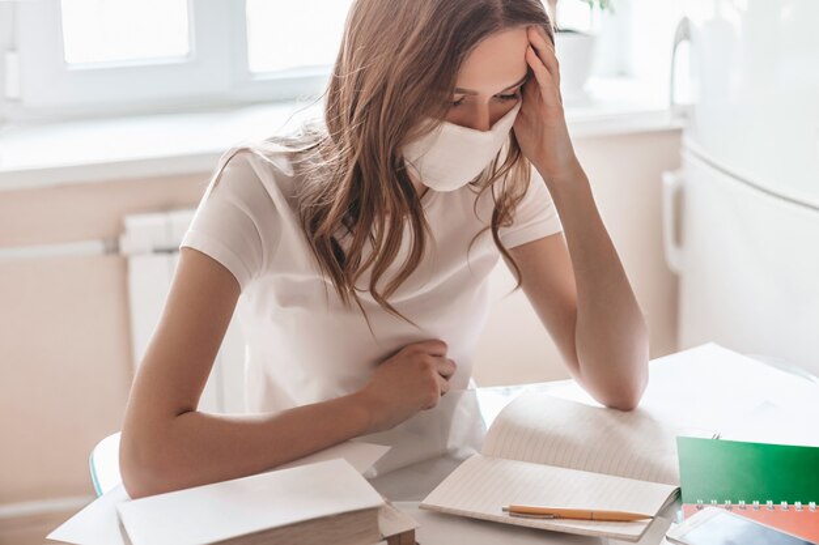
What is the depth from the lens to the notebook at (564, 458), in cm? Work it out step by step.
Opposite edges: (422, 504), (707, 434)
True size across the line of sight ~ 30.3 cm
Size in pixels = sqrt((707 - 422)**2 + (504 - 434)**2) = 293 px
Focal length ~ 1790 px
Distance = focal length * true size / size in pixels = 1790 * 30.3 / 293 = 185.1 cm
